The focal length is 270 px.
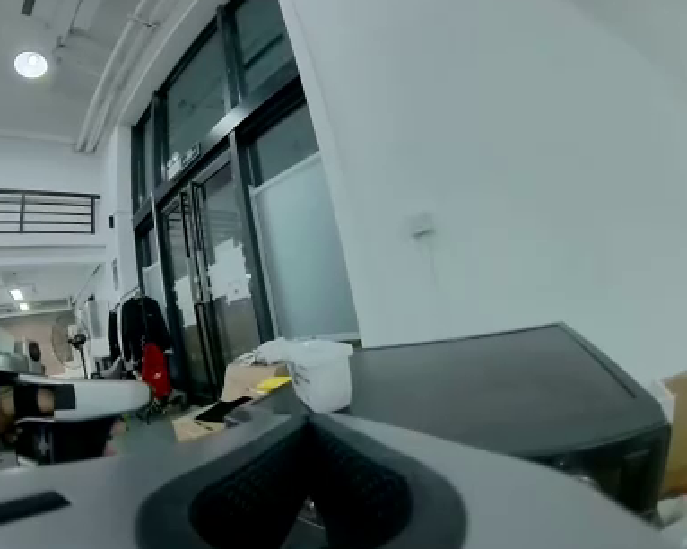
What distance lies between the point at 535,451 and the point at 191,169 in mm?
2995

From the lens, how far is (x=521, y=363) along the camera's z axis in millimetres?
406

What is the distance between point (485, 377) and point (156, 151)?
408.0 cm

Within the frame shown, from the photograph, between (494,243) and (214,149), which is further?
(214,149)

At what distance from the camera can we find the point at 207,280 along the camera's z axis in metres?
2.380

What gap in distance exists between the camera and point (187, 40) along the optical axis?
244.7cm

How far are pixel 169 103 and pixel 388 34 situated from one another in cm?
346.0

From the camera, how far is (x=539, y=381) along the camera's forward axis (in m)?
0.323

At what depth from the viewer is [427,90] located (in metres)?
1.009

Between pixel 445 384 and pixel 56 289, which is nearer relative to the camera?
pixel 445 384

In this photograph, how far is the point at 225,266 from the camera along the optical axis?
2.237 metres

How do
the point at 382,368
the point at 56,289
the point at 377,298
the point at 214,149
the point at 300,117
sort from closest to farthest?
the point at 382,368 → the point at 377,298 → the point at 300,117 → the point at 214,149 → the point at 56,289

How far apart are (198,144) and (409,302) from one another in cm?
245.8

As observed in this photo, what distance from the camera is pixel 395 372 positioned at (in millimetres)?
521

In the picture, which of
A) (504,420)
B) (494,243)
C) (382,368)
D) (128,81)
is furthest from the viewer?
(128,81)

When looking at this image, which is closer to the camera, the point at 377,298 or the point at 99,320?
the point at 377,298

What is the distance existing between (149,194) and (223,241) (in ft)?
6.111

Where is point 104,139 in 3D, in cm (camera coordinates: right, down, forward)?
(-427.7, -256.3, 353.1)

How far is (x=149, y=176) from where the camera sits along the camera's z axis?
3.114m

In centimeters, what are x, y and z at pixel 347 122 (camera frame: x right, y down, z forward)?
(3.0, -72.9, 121.4)

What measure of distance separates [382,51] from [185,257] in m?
2.595

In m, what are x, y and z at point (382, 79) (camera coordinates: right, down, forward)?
(0.202, -0.894, 1.104)

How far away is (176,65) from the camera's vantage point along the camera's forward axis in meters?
2.734
